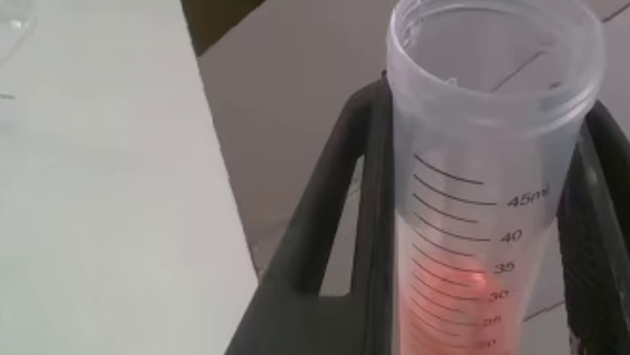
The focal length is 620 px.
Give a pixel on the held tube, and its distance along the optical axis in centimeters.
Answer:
(486,205), 10.6 centimeters

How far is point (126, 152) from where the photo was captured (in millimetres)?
393

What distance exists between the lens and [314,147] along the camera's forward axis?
4.192 feet

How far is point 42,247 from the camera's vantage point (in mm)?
325

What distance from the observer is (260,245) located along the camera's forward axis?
1.415 meters

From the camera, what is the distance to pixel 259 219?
1.392 metres

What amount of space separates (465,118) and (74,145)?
31.4 centimetres

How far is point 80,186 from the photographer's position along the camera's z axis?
35.7 centimetres

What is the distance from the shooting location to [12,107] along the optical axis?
0.351 m

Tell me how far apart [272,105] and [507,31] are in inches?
46.41

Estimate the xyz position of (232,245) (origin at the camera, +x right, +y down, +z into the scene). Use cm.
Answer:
(-5.0, 4.3, 41.3)

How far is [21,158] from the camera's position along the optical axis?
34.1 cm

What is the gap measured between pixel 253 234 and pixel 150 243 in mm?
1045

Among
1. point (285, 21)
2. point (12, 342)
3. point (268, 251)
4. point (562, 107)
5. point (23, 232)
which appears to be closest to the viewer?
point (562, 107)

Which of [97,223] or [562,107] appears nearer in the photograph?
[562,107]

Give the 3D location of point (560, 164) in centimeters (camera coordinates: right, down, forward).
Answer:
(4.3, -0.2, 10.2)

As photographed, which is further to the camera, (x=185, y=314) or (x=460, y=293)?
(x=185, y=314)

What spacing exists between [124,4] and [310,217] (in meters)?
0.410
